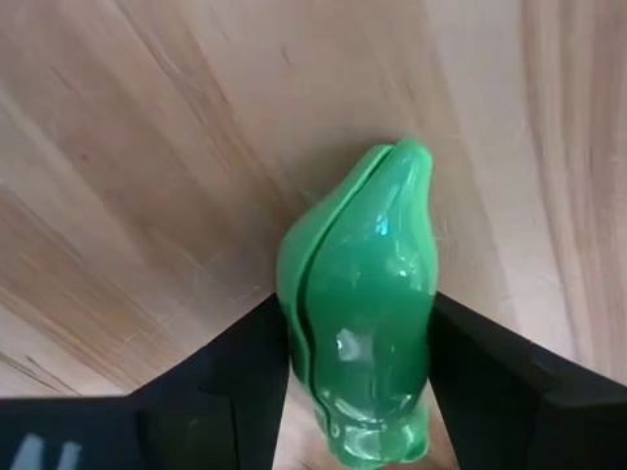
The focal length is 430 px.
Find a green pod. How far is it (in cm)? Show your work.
Position in the image: (361, 287)
Edges: (280, 304), (433, 304)
Size in the image = 433 - 280 = 153 px
True size ~ 3.2 cm
Depth = focal length * true size / size in the image = 430 * 3.2 / 153 = 9.0 cm
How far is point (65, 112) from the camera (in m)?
0.08
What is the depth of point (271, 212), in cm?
9.7
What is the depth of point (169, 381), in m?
0.06
